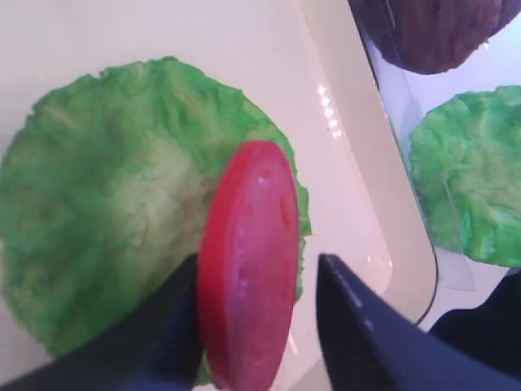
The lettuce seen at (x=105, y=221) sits 0.054 metres from the gripper's fingertips.
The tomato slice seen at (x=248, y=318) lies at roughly 0.105 metres from the camera.
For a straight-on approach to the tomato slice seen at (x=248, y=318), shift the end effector 0.005 metres left and 0.003 metres down.
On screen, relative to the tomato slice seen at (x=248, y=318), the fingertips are higher.
